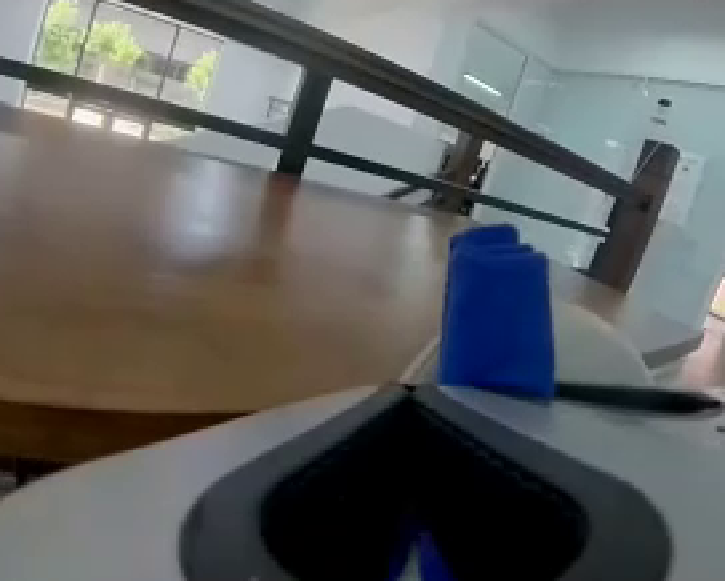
Relative to the camera, the spot at pixel (305, 150) is deeper than the spot at pixel (62, 313) by 61 centimeters.
The depth of the spot at pixel (241, 201) is 47 centimeters.
Of the spot at pixel (198, 185) and the spot at pixel (643, 409), the more distant from the viewpoint is the spot at pixel (198, 185).
Seen from the camera, the spot at pixel (435, 38) lies at a depth of 323 centimeters.
Measured from the camera, the spot at pixel (670, 305) is 307 centimeters away.
